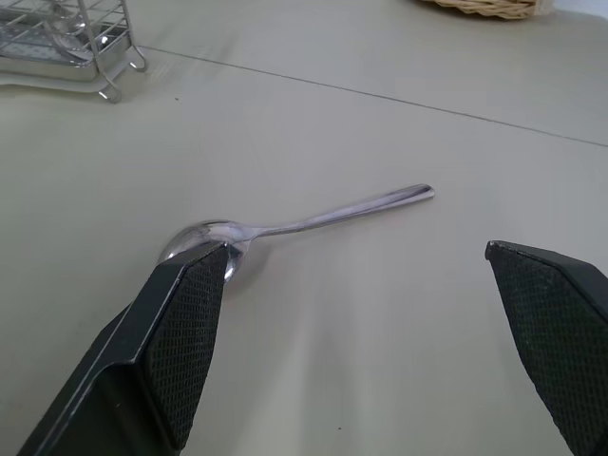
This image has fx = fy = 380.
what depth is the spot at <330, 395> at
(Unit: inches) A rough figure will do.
6
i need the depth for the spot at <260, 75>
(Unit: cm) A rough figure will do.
32
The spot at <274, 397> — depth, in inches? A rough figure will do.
6
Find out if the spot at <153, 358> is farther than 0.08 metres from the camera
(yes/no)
no
